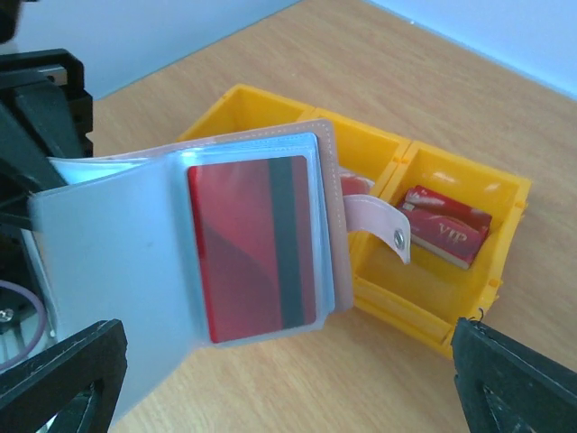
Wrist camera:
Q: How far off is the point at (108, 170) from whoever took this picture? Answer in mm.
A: 143 millimeters.
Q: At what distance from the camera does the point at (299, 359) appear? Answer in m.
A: 0.342 meters.
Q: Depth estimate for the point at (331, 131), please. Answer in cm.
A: 16.8 centimeters.
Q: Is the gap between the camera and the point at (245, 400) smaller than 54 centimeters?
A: Yes.
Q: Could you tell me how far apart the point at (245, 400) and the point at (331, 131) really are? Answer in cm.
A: 27.1 centimeters.
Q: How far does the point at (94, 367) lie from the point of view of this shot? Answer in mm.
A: 80 millimeters.
